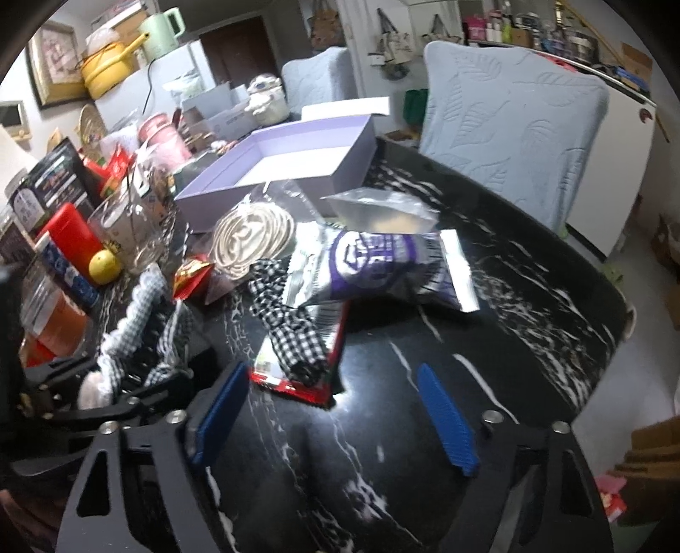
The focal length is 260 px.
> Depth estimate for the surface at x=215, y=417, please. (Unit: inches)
Close to 2.9 inches.
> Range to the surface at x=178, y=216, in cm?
About 37.3 centimeters.
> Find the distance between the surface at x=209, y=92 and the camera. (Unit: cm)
52.8 centimeters from the camera.
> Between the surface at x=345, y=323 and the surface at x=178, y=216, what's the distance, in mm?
364 millimeters or so.
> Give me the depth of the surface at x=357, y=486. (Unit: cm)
I'd estimate 11.3 centimeters.
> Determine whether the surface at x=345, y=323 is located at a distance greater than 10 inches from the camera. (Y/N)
N
